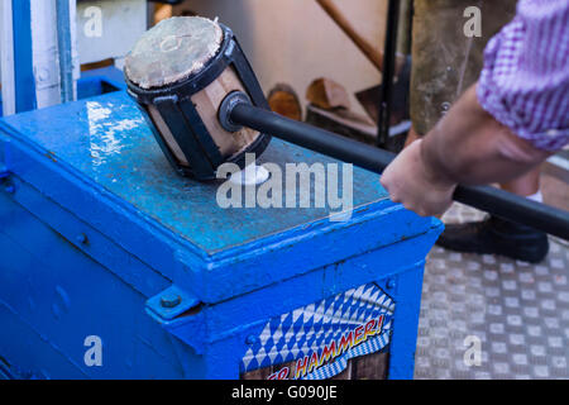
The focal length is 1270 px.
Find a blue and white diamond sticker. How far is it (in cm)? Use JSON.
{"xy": [323, 336], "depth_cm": 202.4}
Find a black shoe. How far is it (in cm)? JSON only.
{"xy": [496, 239], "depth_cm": 313.5}
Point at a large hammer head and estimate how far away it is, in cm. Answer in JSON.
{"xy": [194, 93], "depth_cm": 196.5}
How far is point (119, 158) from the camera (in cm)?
215.7
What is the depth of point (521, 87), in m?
1.467
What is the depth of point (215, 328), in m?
1.889
